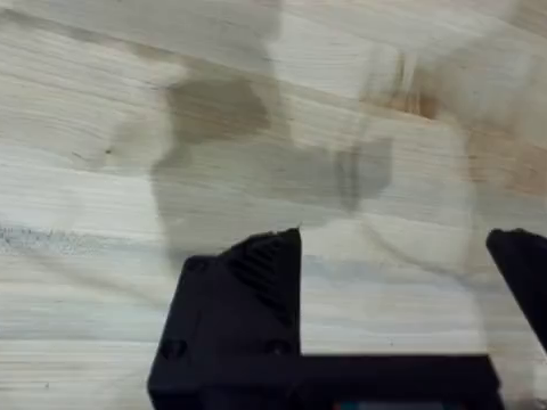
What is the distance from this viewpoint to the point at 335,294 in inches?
15.10

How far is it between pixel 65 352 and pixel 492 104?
417 millimetres

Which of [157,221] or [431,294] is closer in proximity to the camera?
[157,221]

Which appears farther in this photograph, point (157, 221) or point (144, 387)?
point (144, 387)

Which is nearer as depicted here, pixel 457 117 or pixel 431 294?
pixel 457 117

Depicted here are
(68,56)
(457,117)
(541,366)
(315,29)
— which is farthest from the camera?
(541,366)

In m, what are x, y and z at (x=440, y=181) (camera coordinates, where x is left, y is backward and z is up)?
(-0.154, -0.373, 0.022)

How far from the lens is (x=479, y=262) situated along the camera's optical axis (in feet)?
1.358

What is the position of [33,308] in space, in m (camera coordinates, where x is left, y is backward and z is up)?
(0.179, -0.322, -0.077)

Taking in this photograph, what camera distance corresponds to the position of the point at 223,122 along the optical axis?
31.2cm

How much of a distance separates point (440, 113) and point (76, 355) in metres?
0.362

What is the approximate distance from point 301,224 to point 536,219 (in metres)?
0.257

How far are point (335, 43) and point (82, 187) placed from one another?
213 millimetres

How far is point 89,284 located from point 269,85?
0.203 meters

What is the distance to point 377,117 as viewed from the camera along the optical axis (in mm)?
339

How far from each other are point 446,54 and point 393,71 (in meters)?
0.049

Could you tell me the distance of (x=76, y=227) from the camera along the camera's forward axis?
1.021ft

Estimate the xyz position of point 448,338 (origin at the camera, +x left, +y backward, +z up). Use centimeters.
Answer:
(-19.0, -43.7, -14.5)

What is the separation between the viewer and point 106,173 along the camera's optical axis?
0.999 ft

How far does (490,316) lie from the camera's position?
442 millimetres

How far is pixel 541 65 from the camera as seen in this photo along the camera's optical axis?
0.361 meters

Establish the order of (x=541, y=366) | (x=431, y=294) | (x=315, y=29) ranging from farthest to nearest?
1. (x=541, y=366)
2. (x=431, y=294)
3. (x=315, y=29)

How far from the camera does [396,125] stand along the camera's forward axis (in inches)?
13.60
